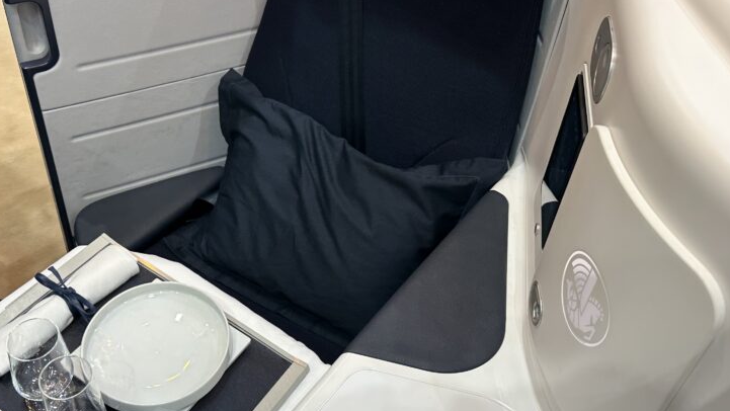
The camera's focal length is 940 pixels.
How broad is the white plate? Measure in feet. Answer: 0.6
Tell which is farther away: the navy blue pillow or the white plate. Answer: navy blue pillow
